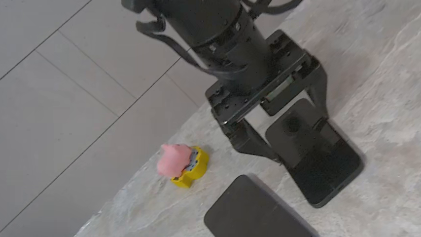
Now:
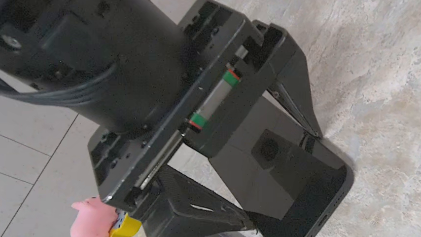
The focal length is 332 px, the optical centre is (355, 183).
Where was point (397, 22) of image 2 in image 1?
[418, 95]
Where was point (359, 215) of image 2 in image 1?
[365, 210]
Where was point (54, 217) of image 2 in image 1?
[126, 145]
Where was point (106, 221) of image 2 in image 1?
[182, 164]
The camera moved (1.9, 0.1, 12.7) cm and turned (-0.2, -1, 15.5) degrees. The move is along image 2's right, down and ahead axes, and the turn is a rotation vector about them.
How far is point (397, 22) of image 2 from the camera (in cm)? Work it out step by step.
In image 1: (418, 95)
Lens distortion: small, but non-square pixels can throw off triangulation
Depth by eye: about 25.3 cm
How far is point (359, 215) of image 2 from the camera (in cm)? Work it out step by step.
In image 1: (365, 210)
Lens distortion: small
Without the rotation = (365, 210) rotated by (0.2, 1, -15.5) degrees = (377, 204)
Parallax in x = 377 - 359 = 18 px
Pixels from centre = 377 - 355 = 22 px
Depth = (focal length * move right - pixels from centre * move ahead) / parallax = (332 * 1.9 - 22 * 12.7) / 18 = (630.8 - 279.4) / 18 = 351.4 / 18 = 19.5 cm
